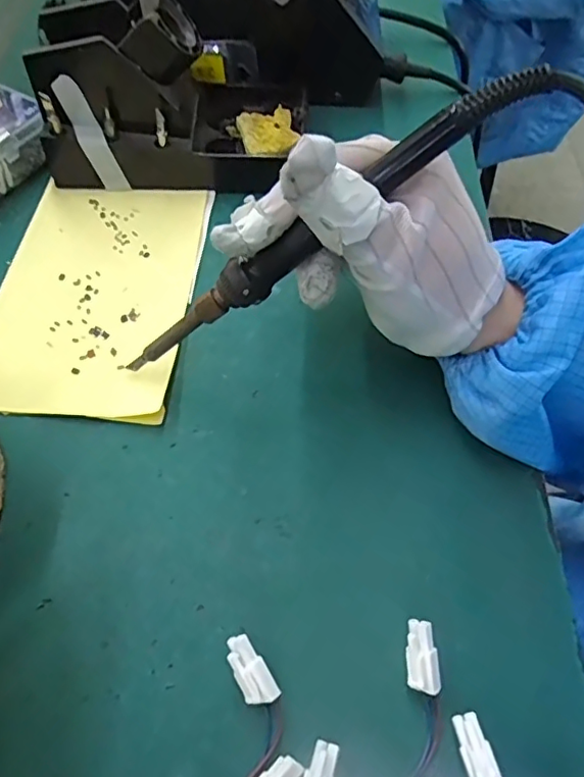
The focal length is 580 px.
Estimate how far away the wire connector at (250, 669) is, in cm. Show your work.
Edge pixels: (231, 636), (267, 704)
Real size ≈ 2.8 cm
Size in pixels = √((267 - 231)² + (704 - 636)²) = 77 px
Depth = focal length × real size / size in pixels = 580 × 2.8 / 77 = 21.1 cm
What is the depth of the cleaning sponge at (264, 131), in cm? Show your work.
Edge pixels: (239, 134), (300, 134)
Real size ≈ 3.9 cm
Size in pixels = 300 - 239 = 61 px
Depth = focal length × real size / size in pixels = 580 × 3.9 / 61 = 37.1 cm
